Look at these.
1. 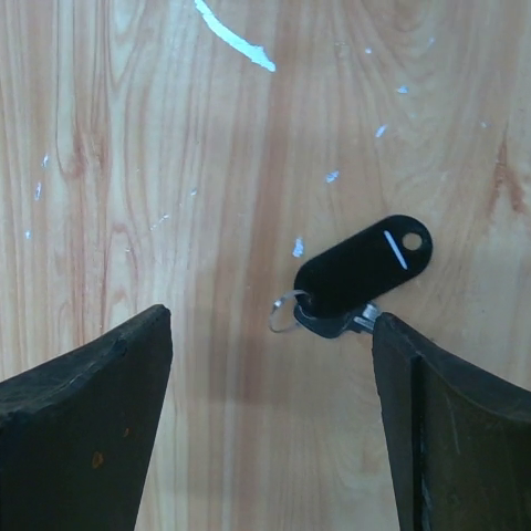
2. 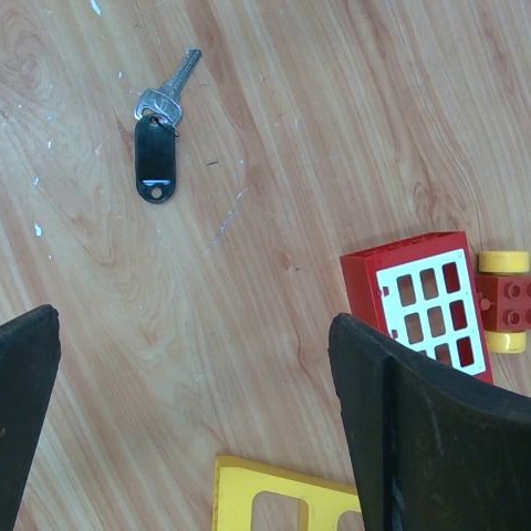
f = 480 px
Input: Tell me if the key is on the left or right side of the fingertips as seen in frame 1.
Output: right
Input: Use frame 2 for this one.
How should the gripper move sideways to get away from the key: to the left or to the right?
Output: right
